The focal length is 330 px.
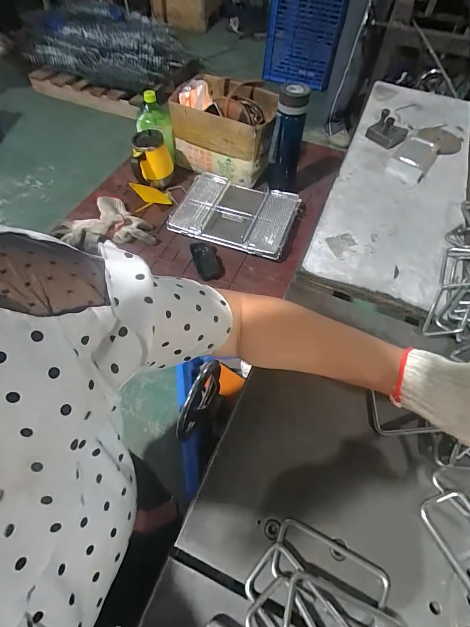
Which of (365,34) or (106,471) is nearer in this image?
(106,471)

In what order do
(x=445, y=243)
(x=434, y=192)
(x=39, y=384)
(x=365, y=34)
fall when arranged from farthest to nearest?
(x=365, y=34) > (x=434, y=192) > (x=445, y=243) > (x=39, y=384)

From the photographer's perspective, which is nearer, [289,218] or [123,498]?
[123,498]

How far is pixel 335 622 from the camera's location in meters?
0.29

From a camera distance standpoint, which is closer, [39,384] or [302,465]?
[39,384]

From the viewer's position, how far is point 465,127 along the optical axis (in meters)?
0.76

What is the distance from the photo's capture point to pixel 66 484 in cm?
25.1

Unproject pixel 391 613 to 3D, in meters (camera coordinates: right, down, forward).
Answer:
(0.138, 0.265, 0.296)

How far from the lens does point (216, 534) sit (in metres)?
0.33

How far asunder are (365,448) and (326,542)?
0.10 m

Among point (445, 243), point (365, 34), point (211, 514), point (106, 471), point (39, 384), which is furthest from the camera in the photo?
point (365, 34)

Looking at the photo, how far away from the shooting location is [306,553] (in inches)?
12.51

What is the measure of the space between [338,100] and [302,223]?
5.780ft

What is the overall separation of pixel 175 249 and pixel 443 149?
2.145 feet

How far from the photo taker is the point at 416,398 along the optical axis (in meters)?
0.30

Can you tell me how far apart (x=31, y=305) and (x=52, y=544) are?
177mm

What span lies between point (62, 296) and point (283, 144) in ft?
3.92

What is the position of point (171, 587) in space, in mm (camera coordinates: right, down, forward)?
(-57, 246, 302)

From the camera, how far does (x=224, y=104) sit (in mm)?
962

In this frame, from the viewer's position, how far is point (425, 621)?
0.30 m

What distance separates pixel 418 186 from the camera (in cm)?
63.8

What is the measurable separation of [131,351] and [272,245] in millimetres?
624

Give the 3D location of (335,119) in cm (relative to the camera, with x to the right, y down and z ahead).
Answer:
(69.6, -134.1, 229.9)
